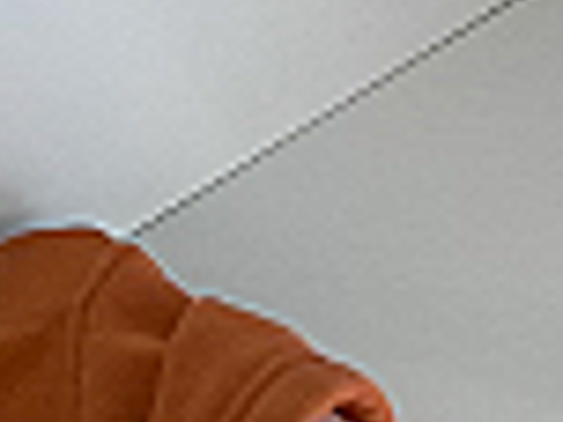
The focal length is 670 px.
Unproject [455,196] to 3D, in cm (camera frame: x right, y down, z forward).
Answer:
(8.3, -0.7, 30.9)

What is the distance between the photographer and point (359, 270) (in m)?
0.305

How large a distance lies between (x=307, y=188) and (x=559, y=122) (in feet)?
0.413

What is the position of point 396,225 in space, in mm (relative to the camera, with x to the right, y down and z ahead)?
(55, 7, 309)

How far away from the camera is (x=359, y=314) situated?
29.5cm

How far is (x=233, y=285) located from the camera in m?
0.315

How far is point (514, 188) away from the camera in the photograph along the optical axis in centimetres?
30.4

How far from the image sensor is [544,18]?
33.2cm

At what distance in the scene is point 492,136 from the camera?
0.316 metres

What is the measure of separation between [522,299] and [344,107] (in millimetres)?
131

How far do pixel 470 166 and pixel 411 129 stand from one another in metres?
0.035

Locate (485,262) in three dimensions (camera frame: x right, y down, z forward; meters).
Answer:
(0.093, 0.023, 0.293)

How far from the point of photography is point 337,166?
0.328m

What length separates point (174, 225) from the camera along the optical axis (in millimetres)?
336

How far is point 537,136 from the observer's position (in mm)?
311
